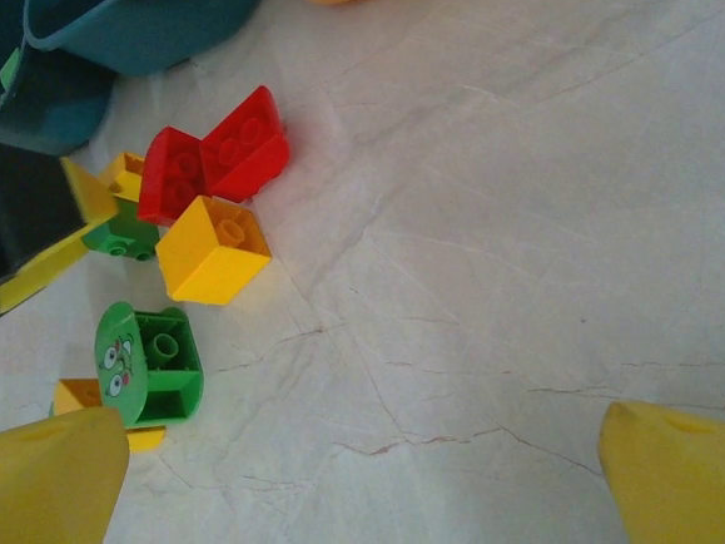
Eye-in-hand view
[request] If the green lego at column 129, row 237 were mistakenly moved to exactly where the red lego at column 247, row 149 is, would it shift to the right or left?
[reply] right
[request] If an object sitting exactly at the photo's centre swapped places with the yellow lego at column 213, row 250, which way would that object move, left or right?
[reply] left
[request] If the red lego at column 247, row 149 slid into the green lego at column 129, row 237, which way would the green lego at column 129, row 237 get knocked from the camera's view, left or right?
[reply] left
